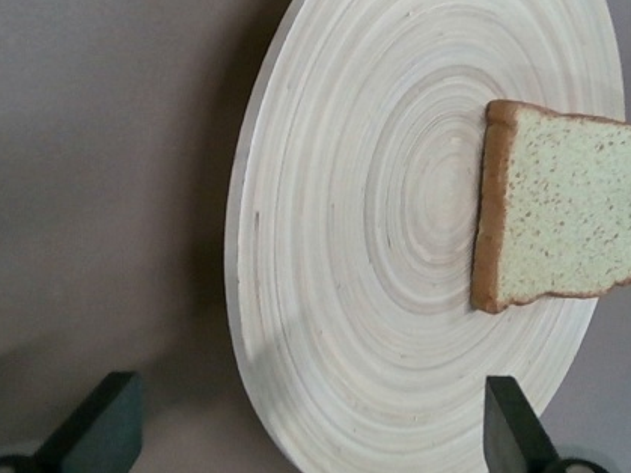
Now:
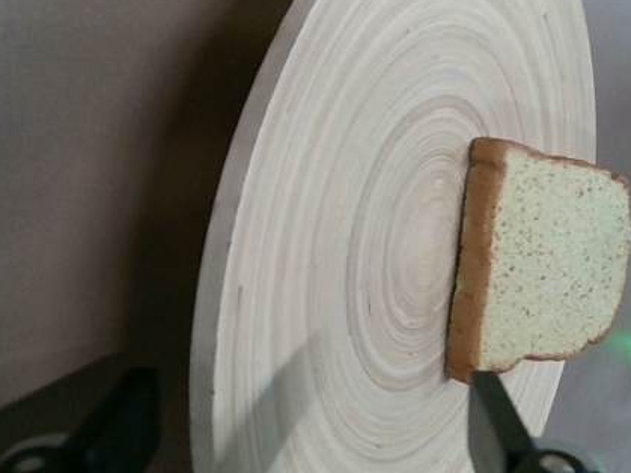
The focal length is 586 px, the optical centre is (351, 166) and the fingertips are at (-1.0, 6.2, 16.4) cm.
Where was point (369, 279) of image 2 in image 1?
[388, 220]
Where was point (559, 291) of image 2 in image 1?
[580, 236]
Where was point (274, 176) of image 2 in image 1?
[283, 136]
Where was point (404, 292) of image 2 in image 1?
[424, 233]
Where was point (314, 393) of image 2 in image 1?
[338, 307]
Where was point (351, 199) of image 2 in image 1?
[364, 154]
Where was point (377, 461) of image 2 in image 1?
[402, 368]
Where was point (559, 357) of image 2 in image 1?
[583, 295]
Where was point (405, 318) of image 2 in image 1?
[427, 254]
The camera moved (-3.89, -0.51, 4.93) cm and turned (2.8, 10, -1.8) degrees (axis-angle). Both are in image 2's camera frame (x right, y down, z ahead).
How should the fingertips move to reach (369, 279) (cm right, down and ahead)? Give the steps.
Same point in image 1: (388, 220)
Lens distortion: small
Without the rotation = (388, 220) rotated by (-2.8, -10, 1.8) degrees = (283, 249)
Disparity in x = 283 - 369 = -86 px
Pixels from centre = 283 - 351 = -68 px
Depth = (focal length · move right - pixels from centre · move ahead) / disparity = (586 · (-3.89) - (-68) · 4.93) / (-86) = (-2279.54 - (-335.24)) / (-86) = -1944.3 / (-86) = 22.6 cm
Right of the camera = (x - centre x) · depth / focal length = (369 - 351) · 22.6 / 586 = 0.7 cm
Down from the camera = (y - centre y) · depth / focal length = (279 - 166) · 22.6 / 586 = 4.4 cm
Offset = (right, down, depth) - fingertips = (0.7, 4.4, 22.6) - (-1.0, 6.2, 16.4) = (1.7, -1.8, 6.2) cm
Would the fingertips close on that exact spot? no
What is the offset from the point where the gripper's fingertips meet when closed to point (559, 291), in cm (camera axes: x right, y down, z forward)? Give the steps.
Same point in image 1: (580, 236)
Lens distortion: small
Without the rotation = (580, 236) rotated by (-2.8, -10, 1.8) degrees = (467, 266)
Disparity in x = 467 - 559 = -92 px
Pixels from centre = 467 - 351 = 116 px
Depth = (focal length · move right - pixels from centre · move ahead) / disparity = (586 · (-3.89) - 116 · 4.93) / (-92) = (-2279.54 - 571.88) / (-92) = -2851.42 / (-92) = 31.0 cm
Right of the camera = (x - centre x) · depth / focal length = (559 - 351) · 31.0 / 586 = 11.0 cm
Down from the camera = (y - centre y) · depth / focal length = (291 - 166) · 31.0 / 586 = 6.6 cm
Offset = (right, down, depth) - fingertips = (11.0, 6.6, 31.0) - (-1.0, 6.2, 16.4) = (12.0, 0.4, 14.6) cm
Would the fingertips close on that exact spot? no
